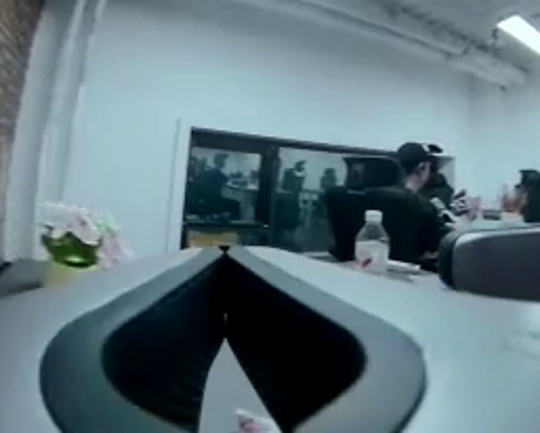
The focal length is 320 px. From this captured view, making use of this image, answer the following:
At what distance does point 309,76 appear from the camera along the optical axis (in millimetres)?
2861

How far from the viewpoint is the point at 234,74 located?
2.534 meters

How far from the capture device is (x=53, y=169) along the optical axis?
188.9 centimetres

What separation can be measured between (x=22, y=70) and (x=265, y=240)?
2520 mm

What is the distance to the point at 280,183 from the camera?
301.7 centimetres

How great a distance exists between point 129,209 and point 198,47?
4.785 feet

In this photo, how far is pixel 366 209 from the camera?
1.447 meters

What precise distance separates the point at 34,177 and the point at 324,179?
258.3cm

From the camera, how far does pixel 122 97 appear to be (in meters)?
2.153

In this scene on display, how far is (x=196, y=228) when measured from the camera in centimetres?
276.2

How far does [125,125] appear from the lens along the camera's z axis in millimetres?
2206

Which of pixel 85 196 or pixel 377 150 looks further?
pixel 377 150

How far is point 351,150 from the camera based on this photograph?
10.551 feet

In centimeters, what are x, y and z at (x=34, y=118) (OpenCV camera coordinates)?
(-178.7, -62.6, 195.8)

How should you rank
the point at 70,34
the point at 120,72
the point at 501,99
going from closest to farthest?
the point at 70,34, the point at 120,72, the point at 501,99

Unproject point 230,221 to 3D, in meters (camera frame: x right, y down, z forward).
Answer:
(-0.350, 0.053, 2.887)

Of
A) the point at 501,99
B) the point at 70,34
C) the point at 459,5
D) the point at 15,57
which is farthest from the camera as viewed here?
the point at 501,99

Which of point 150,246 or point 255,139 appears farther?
point 255,139

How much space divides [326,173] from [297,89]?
0.895m

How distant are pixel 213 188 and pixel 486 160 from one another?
12.548ft

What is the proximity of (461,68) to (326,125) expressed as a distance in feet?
6.647

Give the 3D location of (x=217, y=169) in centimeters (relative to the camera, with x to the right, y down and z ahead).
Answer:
(-45.1, -39.5, 272.9)

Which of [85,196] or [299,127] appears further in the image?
[299,127]
